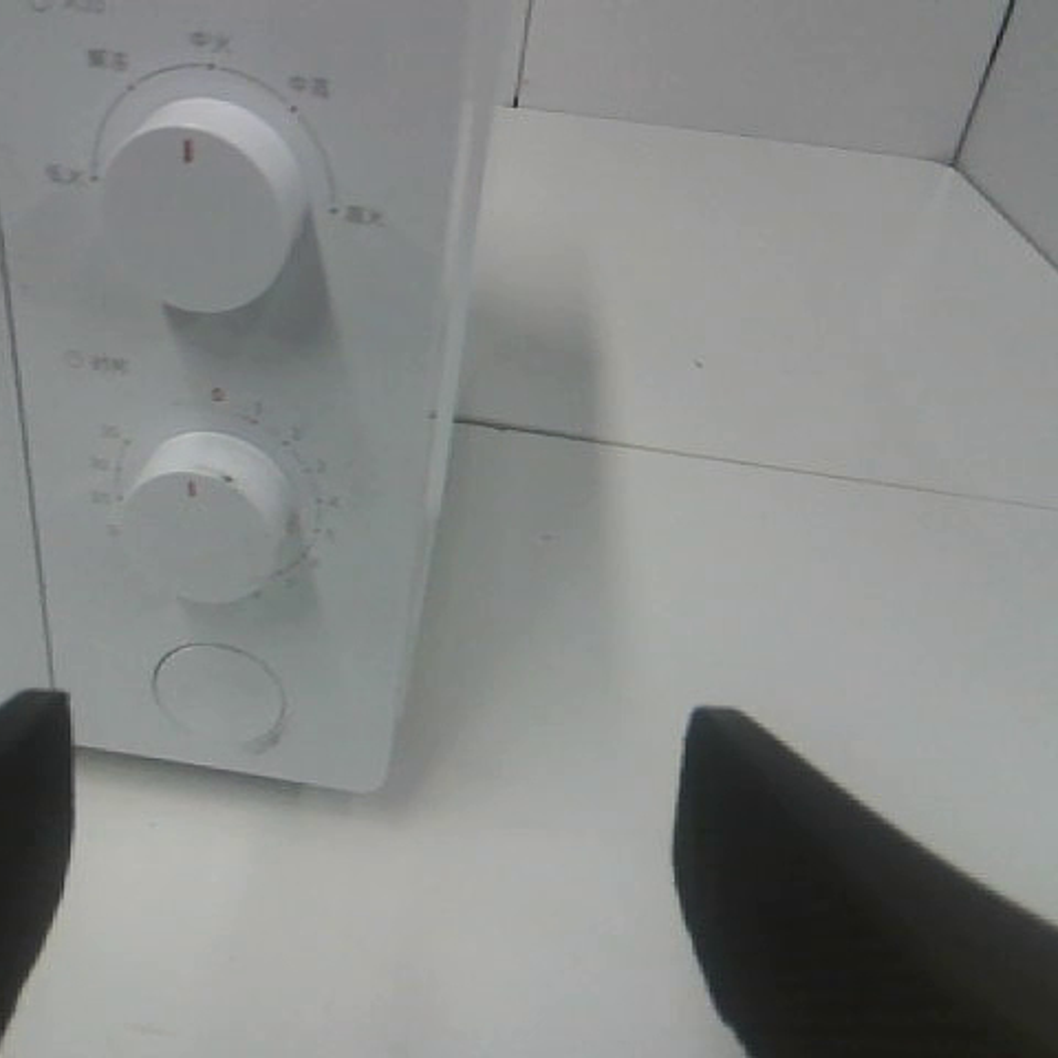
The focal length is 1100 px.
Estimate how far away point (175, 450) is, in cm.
24.5
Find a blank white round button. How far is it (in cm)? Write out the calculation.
Position in the image: (219, 693)
Endpoints: (154, 675), (284, 712)
Span in pixels = sqrt((284 - 154)^2 + (712 - 675)^2) = 135 px
Actual span: about 3.6 cm
Distance from the camera = focal length * actual span / span in pixels = 1100 * 3.6 / 135 = 29.3 cm
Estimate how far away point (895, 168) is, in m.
0.972
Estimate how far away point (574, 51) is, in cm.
96.2
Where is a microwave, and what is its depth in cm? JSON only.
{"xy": [76, 292], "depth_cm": 23.7}
